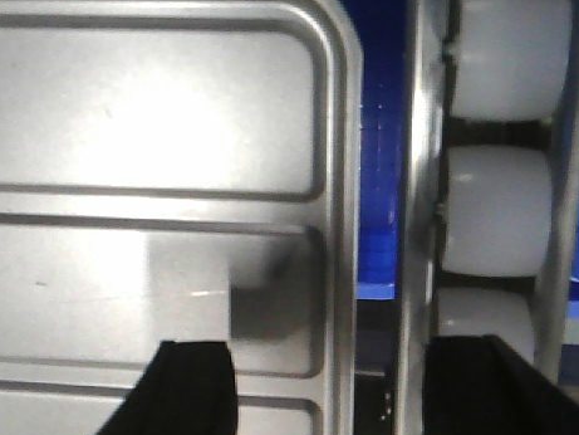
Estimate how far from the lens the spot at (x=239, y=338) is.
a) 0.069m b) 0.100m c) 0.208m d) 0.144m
d
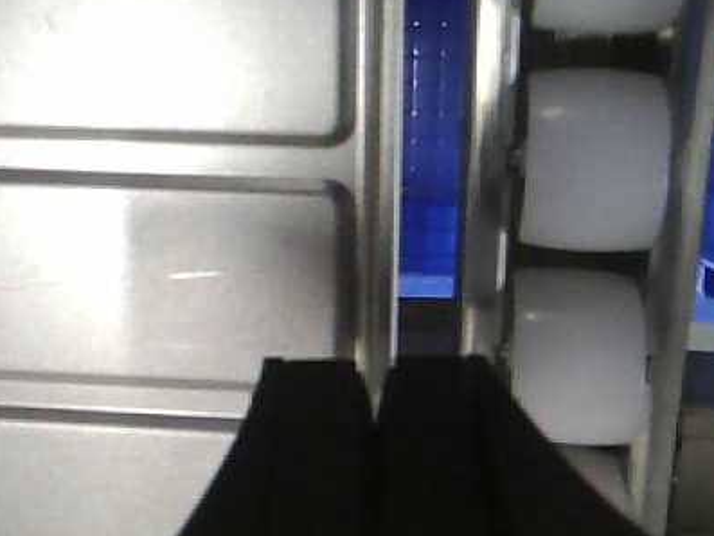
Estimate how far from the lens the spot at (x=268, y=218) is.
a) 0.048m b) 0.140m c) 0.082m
b
